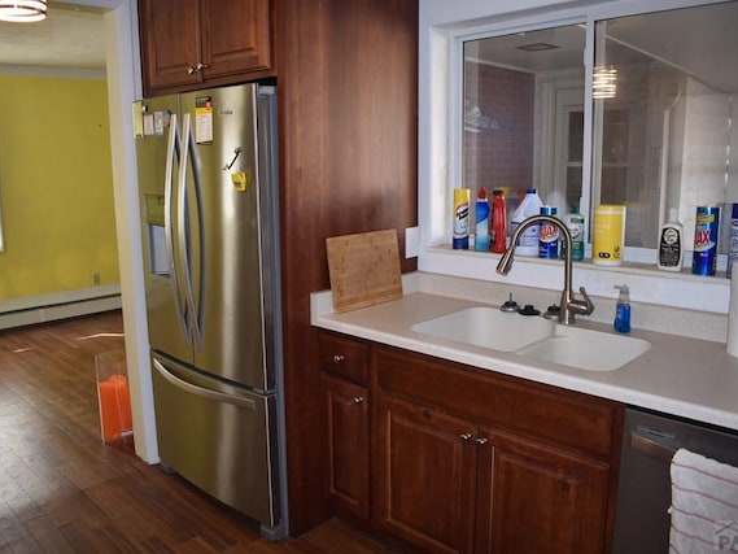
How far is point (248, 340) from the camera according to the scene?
2404 mm

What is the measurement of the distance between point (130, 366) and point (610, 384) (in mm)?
2294

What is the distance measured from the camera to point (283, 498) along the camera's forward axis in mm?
2519

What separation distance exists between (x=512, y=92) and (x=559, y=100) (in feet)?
1.15

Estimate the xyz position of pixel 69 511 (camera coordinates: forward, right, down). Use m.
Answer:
(2.74, -1.27, 0.99)

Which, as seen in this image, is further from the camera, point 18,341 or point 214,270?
point 18,341

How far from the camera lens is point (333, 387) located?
2454 mm

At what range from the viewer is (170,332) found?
109 inches

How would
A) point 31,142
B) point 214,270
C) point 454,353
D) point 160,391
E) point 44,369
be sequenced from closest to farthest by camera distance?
1. point 454,353
2. point 214,270
3. point 160,391
4. point 44,369
5. point 31,142

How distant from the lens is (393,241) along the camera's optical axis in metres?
2.68

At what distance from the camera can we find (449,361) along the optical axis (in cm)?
204

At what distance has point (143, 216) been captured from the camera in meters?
2.86

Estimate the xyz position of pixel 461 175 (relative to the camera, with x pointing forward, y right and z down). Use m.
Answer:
(2.91, 0.41, -0.45)

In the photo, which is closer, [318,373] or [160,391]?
[318,373]

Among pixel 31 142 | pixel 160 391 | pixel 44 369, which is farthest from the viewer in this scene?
pixel 31 142

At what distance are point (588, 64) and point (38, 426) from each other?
11.0 ft

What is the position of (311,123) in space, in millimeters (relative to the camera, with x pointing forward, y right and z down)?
(2317, -202, -541)

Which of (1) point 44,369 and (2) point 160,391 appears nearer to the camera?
(2) point 160,391

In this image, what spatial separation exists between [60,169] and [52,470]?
144 inches

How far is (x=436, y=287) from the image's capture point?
280 centimetres

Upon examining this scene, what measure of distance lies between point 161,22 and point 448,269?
156cm

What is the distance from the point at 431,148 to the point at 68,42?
10.5ft

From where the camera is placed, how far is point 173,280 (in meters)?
2.67
